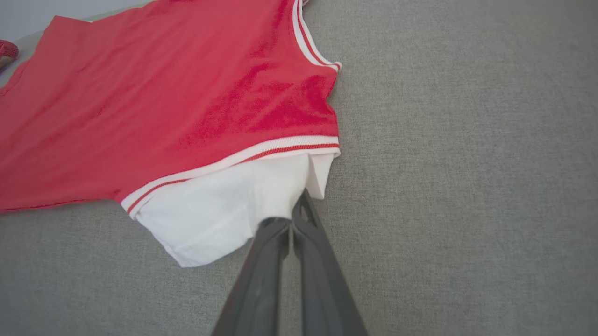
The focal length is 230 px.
**Check whether the distance from the camera to the surface at (156,50) is below 6 in.
Options: Yes | No**
No

**Now determine: the surface at (118,129) or the surface at (446,138), which is farther from the camera?
Options: the surface at (446,138) | the surface at (118,129)**
the surface at (118,129)

**What is the depth value of the surface at (468,131)?
Options: 3.7 in | 6.2 in**
6.2 in

**So is the surface at (538,107) further from the camera than 2 in, would you say?
Options: Yes | No**
Yes

**How far away from the viewer does the surface at (212,96) sit?
Options: 7.6 in | 70.7 in | 16.0 in | 33.7 in**
7.6 in

